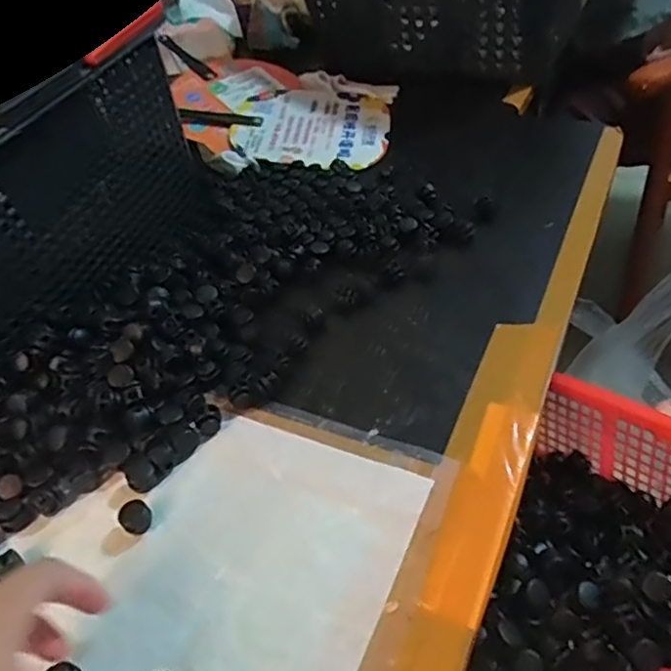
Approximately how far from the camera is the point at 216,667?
0.993 ft

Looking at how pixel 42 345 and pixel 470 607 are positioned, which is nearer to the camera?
pixel 470 607

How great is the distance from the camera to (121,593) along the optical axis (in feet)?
1.107

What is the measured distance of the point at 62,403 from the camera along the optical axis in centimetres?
39.6

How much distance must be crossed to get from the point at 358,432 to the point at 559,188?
29.0cm

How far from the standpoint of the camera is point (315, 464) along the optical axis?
1.205 ft

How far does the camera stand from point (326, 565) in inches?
12.85

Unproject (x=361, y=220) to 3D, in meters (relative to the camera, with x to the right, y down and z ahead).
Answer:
(0.023, -0.098, 0.505)

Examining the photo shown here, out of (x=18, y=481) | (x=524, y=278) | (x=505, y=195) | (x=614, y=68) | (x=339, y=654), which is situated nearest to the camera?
(x=339, y=654)

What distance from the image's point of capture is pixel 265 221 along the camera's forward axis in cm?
52.9

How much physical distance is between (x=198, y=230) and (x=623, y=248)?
0.871 meters

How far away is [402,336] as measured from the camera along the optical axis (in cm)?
42.8

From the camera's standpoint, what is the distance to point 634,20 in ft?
5.859

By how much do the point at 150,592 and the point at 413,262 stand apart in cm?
28.3

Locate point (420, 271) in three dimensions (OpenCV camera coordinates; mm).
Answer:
(66, -50, 460)

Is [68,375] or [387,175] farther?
[387,175]

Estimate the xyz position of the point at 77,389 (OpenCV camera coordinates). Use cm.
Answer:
(-16.5, 3.4, 40.1)

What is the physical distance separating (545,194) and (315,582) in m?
0.369

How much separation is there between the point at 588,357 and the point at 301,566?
853 mm

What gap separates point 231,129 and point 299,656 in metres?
0.506

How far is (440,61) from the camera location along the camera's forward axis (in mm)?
667

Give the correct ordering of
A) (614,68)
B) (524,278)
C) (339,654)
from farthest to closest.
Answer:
(614,68), (524,278), (339,654)

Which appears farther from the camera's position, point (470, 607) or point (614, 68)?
point (614, 68)
